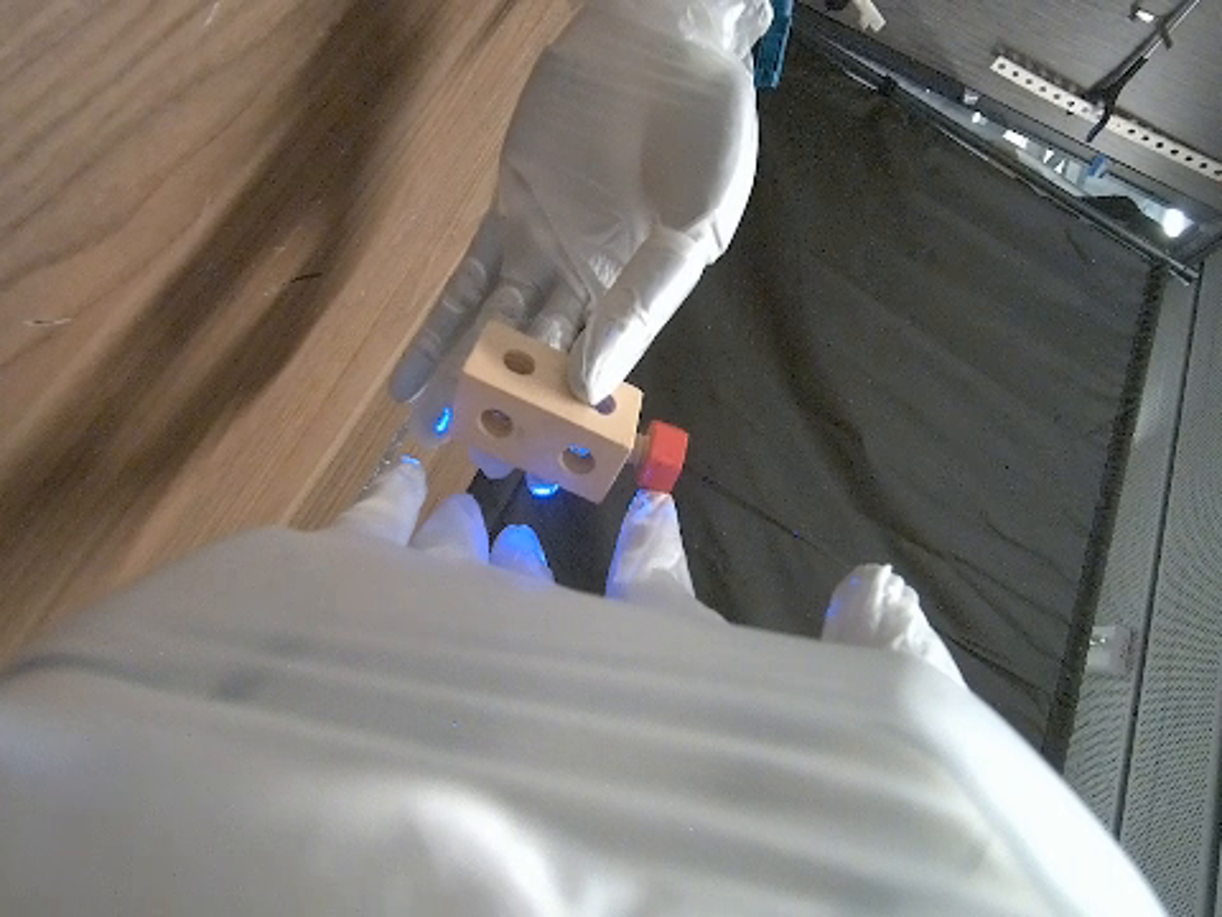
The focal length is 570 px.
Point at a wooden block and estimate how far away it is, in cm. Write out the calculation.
Position in the image: (505, 390)
Edges: (519, 466), (566, 370)
Apparent size = √((566 − 519)² + (466 − 370)²) = 107 px
Real size ≈ 3.9 cm
Distance = focal length × real size ÷ apparent size = 570 × 3.9 ÷ 107 = 20.8 cm
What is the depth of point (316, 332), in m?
0.309
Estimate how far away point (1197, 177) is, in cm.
163.3
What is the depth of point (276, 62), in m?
0.215
